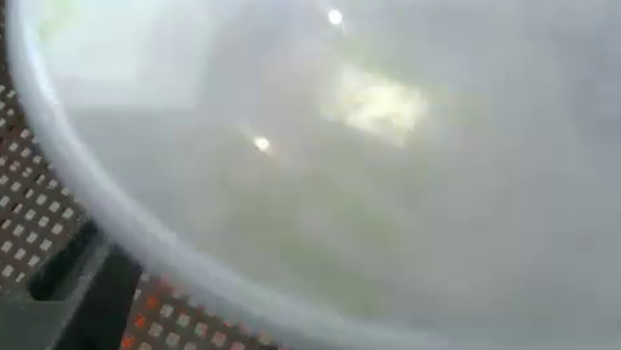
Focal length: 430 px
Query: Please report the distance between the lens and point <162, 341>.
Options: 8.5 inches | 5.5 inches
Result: 8.5 inches
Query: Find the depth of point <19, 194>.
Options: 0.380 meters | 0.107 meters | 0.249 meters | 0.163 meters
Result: 0.249 meters
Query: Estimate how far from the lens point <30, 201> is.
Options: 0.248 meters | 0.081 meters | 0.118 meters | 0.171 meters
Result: 0.248 meters
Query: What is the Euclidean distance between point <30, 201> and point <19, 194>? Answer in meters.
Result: 0.009 meters
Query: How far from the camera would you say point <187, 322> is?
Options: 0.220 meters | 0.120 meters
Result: 0.220 meters
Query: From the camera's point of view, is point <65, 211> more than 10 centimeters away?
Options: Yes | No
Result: Yes
